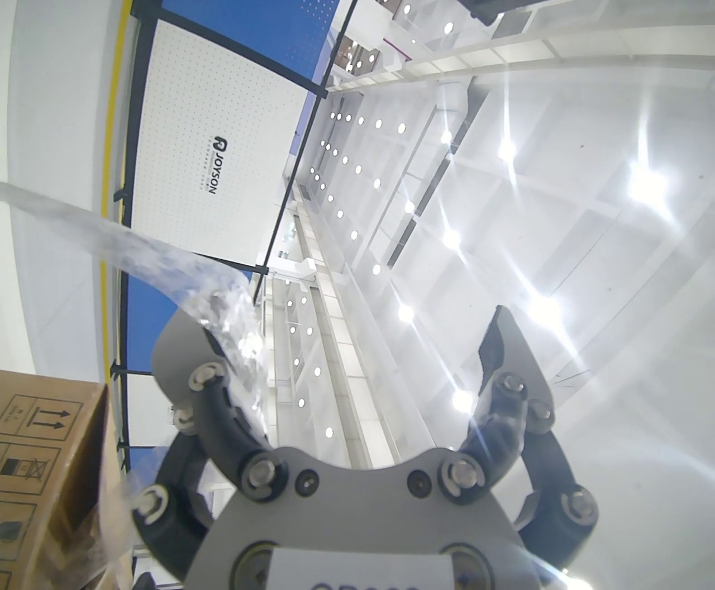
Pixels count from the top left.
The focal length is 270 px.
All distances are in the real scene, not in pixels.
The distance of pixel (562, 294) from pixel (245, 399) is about 16 ft.
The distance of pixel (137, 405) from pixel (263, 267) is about 8 ft.
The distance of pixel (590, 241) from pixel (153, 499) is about 17 ft.
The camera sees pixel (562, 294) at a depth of 13 ft.
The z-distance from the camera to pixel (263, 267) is 8 ft.
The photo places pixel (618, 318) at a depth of 11 ft.
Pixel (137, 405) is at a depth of 10 ft.
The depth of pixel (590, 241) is 12 ft.
